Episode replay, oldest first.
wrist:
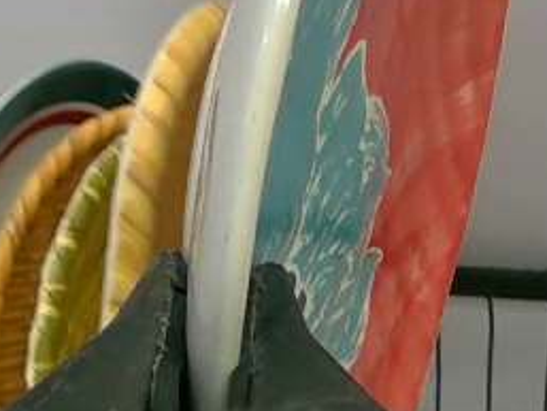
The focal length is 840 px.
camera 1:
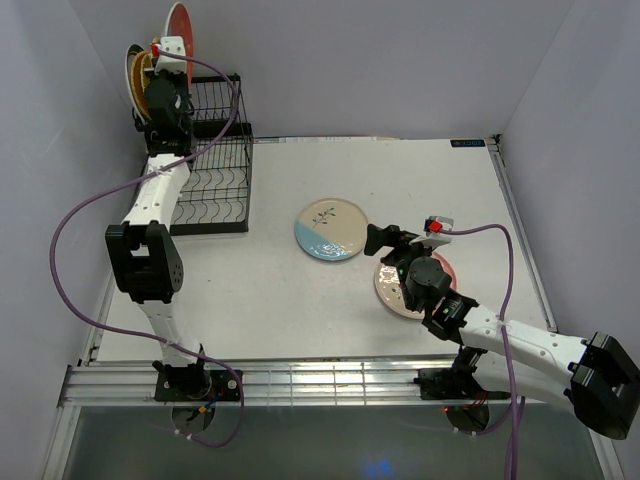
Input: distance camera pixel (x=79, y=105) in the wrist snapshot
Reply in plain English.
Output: Maybe 301 millimetres.
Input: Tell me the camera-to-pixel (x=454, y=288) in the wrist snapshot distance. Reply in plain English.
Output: Its depth is about 388 millimetres.
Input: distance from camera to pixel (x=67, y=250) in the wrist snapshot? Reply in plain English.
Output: Estimated at 243 millimetres.
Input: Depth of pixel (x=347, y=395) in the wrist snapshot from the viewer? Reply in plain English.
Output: Around 87 millimetres.
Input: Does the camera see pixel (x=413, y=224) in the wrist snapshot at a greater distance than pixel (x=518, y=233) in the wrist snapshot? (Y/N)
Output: N
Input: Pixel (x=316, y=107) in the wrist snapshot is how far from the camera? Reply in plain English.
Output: Somewhere near 151 millimetres.
